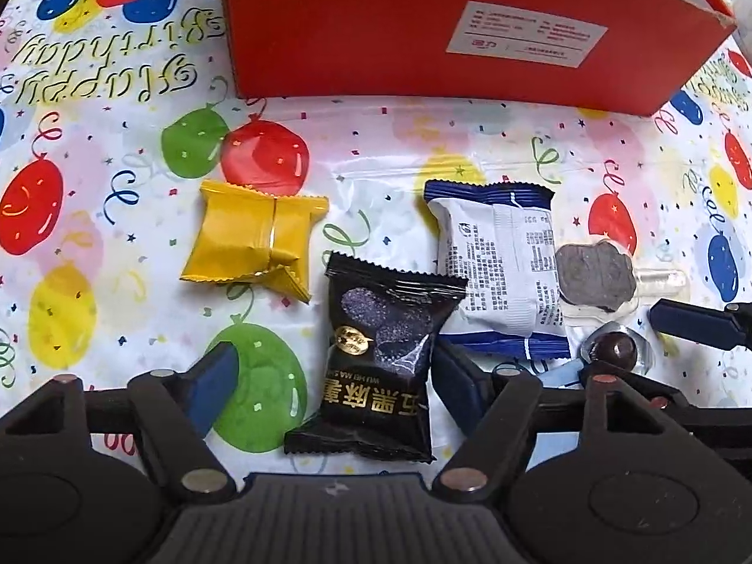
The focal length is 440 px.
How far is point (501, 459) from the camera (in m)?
0.065
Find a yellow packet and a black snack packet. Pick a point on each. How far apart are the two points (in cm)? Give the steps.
Yellow packet: at (252, 236), depth ≈ 16.9 cm
Black snack packet: at (387, 316), depth ≈ 15.9 cm
Difference in the image plane ≈ 5.9 cm
Depth difference = 16.9 - 15.9 = 1.0 cm
Total distance = √(difference in the image plane² + depth difference²) = √(5.9² + 1.0²) = 6.0 cm
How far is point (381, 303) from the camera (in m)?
0.162
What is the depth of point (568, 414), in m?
0.084
